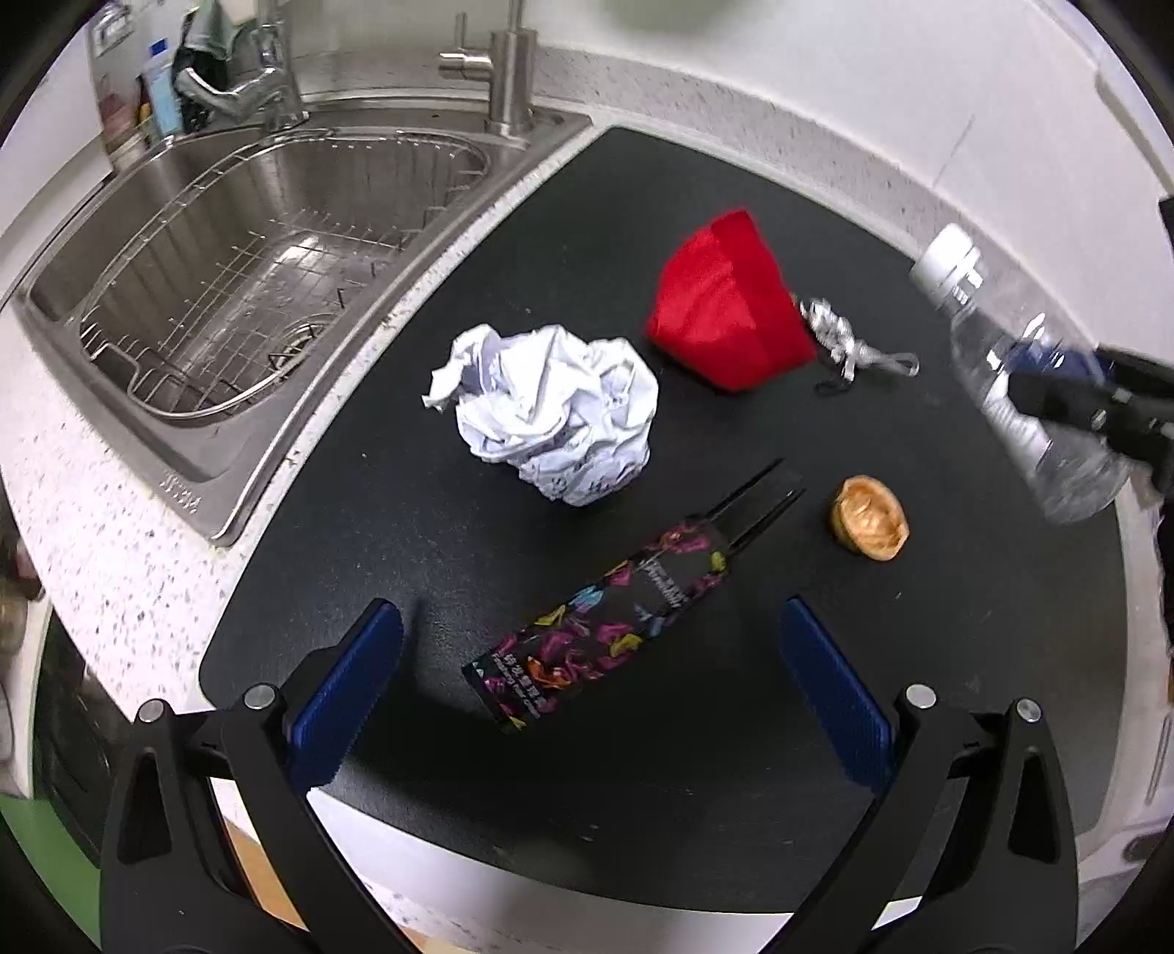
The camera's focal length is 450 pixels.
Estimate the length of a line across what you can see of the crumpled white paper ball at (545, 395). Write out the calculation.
Real size ≈ 6.6 cm
Edge pixels: (452, 343), (650, 455)
Apparent size = sqrt((650 - 452)^2 + (455 - 343)^2) = 227 px
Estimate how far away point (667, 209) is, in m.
0.240
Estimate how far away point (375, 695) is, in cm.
9.0
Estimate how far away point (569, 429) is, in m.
0.117
